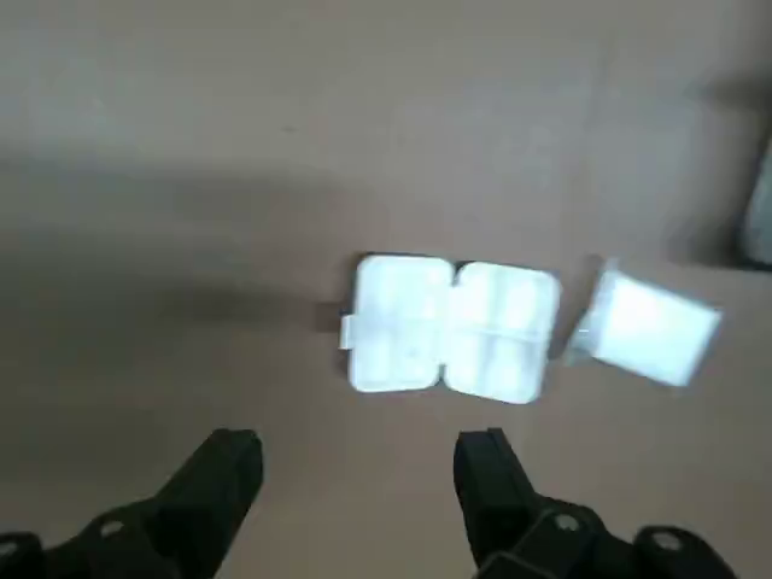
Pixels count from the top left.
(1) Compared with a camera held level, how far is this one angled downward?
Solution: 75°
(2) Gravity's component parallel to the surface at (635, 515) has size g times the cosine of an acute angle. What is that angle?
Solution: 90°
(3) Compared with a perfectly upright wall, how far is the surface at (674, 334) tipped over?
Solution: 86°
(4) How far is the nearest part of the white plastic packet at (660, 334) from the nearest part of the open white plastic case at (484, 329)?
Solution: 2.0 centimetres
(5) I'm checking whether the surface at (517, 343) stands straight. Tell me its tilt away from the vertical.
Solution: 89°
